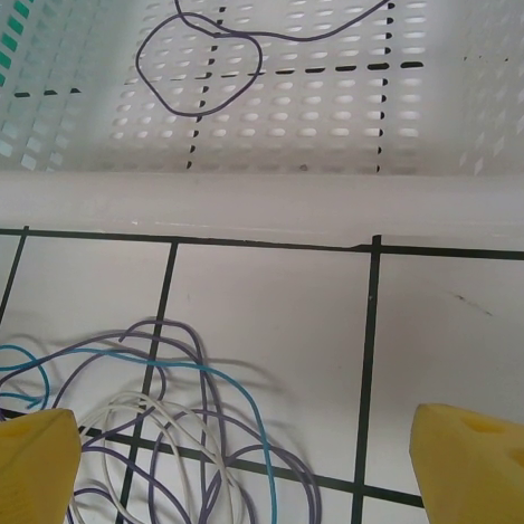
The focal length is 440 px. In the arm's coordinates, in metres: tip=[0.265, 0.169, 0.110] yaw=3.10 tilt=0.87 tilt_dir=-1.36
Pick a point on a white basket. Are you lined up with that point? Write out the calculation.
White basket: pixel (437, 120)
Where the gripper would land if lowered vertically: (312, 433)
Gap right in the picture ~ 0.069 m
Gap up in the picture ~ 0.134 m
Picture right, in the arm's axes = (cos(yaw), sin(yaw)) = (cos(3.10), sin(3.10)) = (-0.999, 0.042)
Picture up, in the arm's axes = (-sin(yaw), cos(yaw)) = (-0.042, -0.999)
Move = gap right * picture right + gap up * picture up = 0.069 * (-0.999, 0.042) + 0.134 * (-0.042, -0.999) = (-0.075, -0.131) m
Goal = tip + move = (0.265, 0.169) + (-0.075, -0.131) = (0.190, 0.038) m
Length of the move = sqrt((-0.075)**2 + (-0.131)**2) = 0.151 m
Lined up (within 0.02 m)? 0.151 >= 0.02, so no
